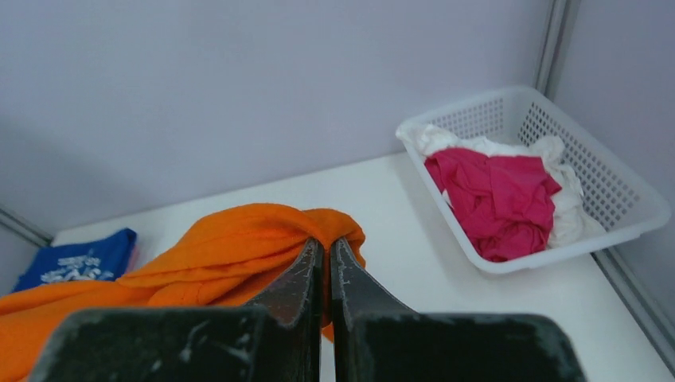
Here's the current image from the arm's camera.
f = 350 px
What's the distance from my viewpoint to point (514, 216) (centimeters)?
51.6cm.
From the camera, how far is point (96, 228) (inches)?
32.9in.
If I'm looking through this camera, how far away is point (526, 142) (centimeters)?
66.7cm.
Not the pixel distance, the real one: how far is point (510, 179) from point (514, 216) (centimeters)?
6.6cm.
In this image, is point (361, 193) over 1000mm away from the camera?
No.
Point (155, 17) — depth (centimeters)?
52.3cm.
